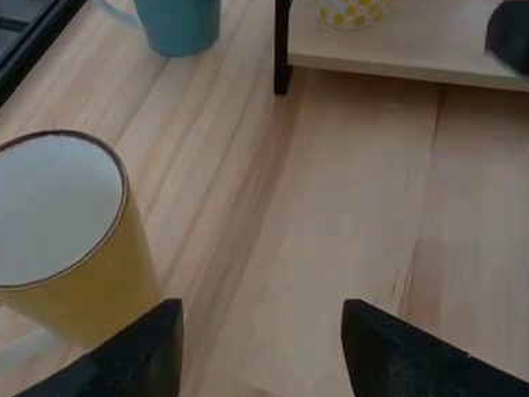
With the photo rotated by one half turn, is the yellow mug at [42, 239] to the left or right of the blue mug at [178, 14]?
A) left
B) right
B
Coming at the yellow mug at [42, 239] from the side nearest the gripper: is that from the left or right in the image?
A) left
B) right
B
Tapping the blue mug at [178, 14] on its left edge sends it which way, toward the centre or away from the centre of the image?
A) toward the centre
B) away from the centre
A
